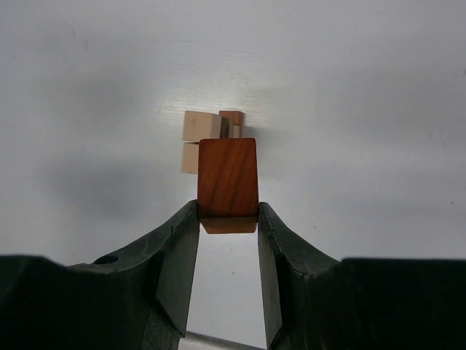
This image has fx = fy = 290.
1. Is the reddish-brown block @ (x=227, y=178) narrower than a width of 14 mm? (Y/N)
N.
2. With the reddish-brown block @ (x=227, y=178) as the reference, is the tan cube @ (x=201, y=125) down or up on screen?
Up.
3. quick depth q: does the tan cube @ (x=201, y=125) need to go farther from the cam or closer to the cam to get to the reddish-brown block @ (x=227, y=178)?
Closer.
